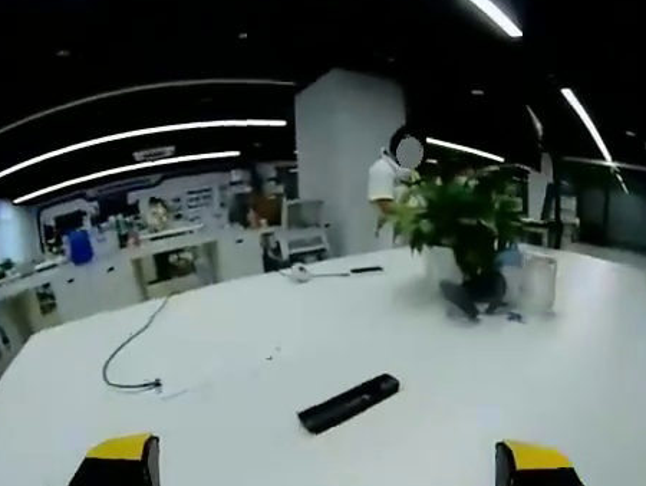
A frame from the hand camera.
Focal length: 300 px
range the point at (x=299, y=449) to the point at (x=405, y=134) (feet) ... 5.2
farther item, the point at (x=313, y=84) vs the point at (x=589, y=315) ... point at (x=313, y=84)
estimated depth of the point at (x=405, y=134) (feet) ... 5.1
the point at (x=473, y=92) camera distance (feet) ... 10.3
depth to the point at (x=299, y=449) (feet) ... 0.9
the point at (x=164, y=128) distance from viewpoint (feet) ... 11.2
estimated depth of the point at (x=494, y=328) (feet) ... 1.7
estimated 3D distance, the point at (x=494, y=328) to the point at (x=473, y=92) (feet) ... 12.1
